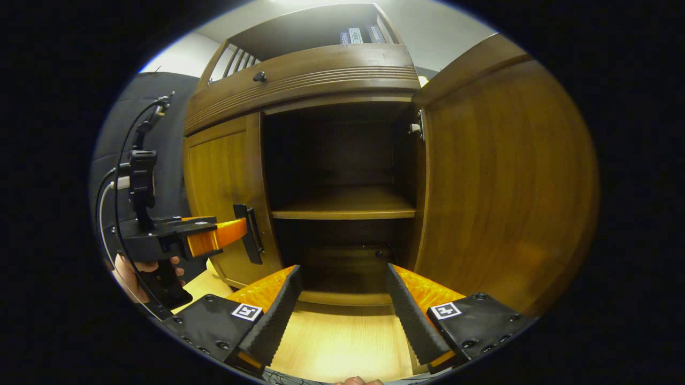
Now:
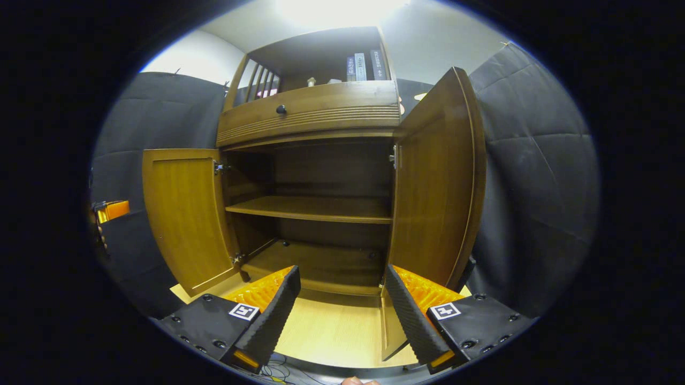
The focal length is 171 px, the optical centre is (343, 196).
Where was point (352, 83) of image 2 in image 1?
[351, 45]
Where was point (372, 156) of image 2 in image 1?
[373, 138]
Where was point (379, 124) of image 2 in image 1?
[393, 86]
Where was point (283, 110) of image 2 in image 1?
[263, 78]
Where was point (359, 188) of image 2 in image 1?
[359, 176]
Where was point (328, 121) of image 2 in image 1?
[323, 83]
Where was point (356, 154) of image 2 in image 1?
[352, 136]
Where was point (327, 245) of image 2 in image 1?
[326, 244]
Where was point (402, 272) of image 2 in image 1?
on the gripper
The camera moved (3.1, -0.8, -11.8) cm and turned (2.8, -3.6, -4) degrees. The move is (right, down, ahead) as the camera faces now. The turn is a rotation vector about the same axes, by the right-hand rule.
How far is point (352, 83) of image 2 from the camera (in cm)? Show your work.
In image 1: (351, 45)
Lens distortion: too large to triangulate
Estimated depth ~ 33.3 cm
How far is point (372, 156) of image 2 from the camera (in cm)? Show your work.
In image 1: (373, 138)
Lens distortion: too large to triangulate
Estimated depth ~ 68.0 cm
